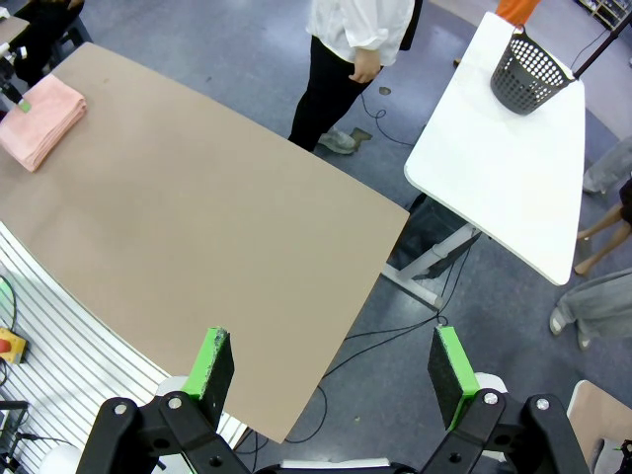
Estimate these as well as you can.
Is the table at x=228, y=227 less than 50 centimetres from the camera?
no

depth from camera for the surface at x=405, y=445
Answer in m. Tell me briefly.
The surface at x=405, y=445 is at a depth of 1.474 metres.

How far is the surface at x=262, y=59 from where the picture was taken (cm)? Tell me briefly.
The surface at x=262, y=59 is at a depth of 207.2 centimetres.

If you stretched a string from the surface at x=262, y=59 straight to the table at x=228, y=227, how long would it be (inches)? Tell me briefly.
The surface at x=262, y=59 and the table at x=228, y=227 are 68.7 inches apart.

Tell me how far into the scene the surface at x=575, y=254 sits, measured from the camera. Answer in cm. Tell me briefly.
The surface at x=575, y=254 sits 192.3 centimetres from the camera.

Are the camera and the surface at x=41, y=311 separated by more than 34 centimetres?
yes

